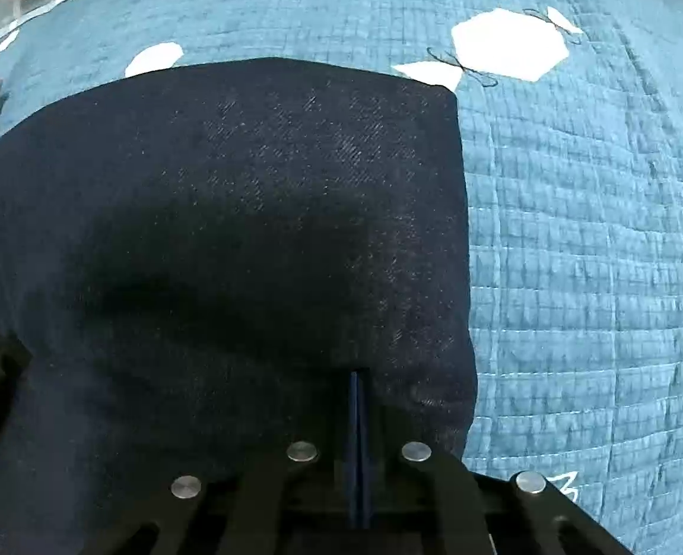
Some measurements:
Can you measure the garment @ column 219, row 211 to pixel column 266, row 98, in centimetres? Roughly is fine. 5 centimetres
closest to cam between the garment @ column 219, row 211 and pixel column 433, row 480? Pixel column 433, row 480 is nearer.
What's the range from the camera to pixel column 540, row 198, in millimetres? Looks like 154 millimetres.
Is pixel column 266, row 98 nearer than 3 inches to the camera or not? No
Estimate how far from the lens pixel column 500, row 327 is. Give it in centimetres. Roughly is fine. Maybe 14 centimetres.
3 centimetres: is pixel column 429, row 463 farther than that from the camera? Yes
